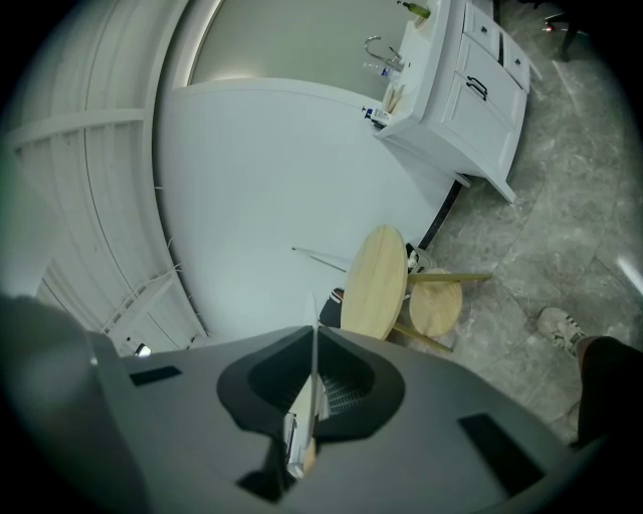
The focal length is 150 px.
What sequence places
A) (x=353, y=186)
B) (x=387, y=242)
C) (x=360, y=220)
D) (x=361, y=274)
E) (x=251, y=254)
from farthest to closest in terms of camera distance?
(x=251, y=254)
(x=360, y=220)
(x=353, y=186)
(x=361, y=274)
(x=387, y=242)

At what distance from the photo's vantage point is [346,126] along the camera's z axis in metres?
0.793

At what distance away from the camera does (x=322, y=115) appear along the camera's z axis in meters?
0.766

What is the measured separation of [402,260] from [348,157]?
81.7 cm

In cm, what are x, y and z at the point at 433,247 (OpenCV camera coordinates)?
(98.1, -5.5, 113.1)

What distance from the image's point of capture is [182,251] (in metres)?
1.511

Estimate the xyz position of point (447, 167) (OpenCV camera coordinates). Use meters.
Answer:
(0.890, -0.605, 0.785)

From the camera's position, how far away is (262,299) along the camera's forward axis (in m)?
1.792

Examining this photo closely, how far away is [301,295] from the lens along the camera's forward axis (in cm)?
166.9

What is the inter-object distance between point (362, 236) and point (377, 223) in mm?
160

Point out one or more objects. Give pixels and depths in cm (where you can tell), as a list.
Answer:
- plate (314, 361)
- table (377, 282): 55.2 cm

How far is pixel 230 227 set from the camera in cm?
126.8

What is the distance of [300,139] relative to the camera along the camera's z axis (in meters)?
0.857

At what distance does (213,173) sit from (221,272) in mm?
1113

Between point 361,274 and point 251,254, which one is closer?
point 361,274

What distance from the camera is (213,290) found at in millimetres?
1837

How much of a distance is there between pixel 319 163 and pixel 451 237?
3.720 ft

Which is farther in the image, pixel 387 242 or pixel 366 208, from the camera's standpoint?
pixel 366 208
